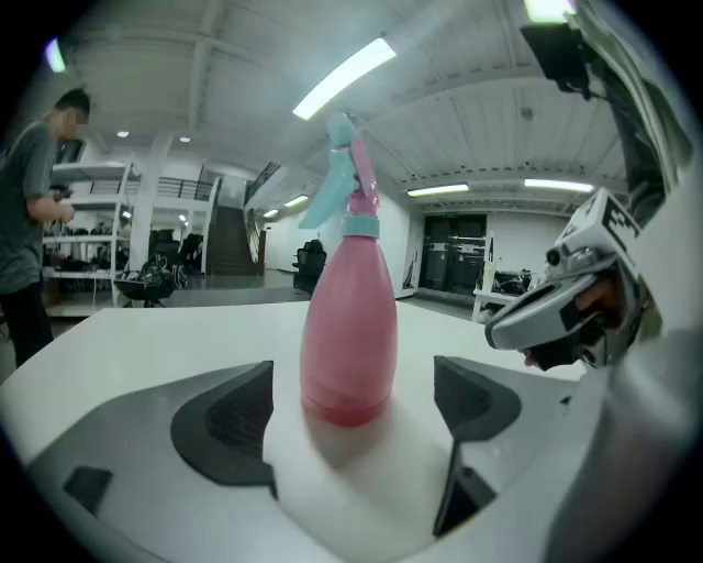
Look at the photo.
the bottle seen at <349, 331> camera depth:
11.1cm
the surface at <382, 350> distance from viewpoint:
11.9cm
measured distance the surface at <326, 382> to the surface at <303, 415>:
5.2cm
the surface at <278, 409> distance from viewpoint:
12.4cm
